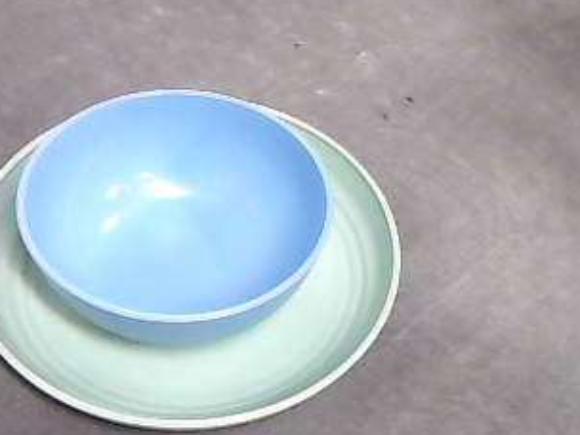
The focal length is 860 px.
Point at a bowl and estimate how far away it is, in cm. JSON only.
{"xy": [172, 208], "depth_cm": 44.2}
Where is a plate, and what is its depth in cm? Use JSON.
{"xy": [331, 323], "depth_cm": 41.7}
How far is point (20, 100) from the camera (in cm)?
48.6
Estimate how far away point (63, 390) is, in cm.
37.1
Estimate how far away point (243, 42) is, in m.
0.546
